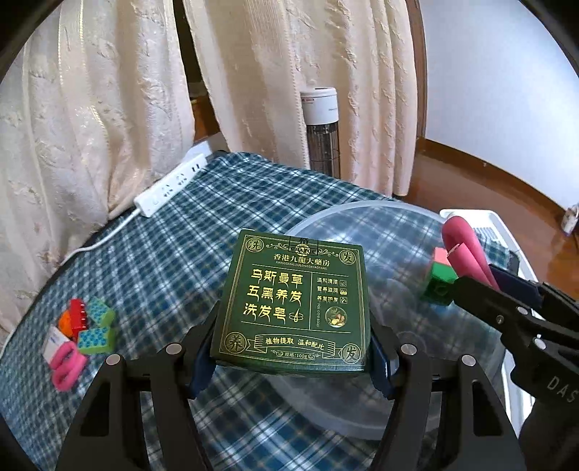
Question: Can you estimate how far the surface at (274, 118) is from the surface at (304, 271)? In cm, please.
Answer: about 50.0cm

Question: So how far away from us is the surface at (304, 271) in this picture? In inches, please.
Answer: about 4.0in

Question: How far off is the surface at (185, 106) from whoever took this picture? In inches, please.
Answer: about 13.4in

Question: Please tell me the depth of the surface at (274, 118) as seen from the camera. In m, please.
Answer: about 0.481m

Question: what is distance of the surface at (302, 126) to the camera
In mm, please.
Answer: about 495mm

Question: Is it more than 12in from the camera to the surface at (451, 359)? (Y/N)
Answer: N

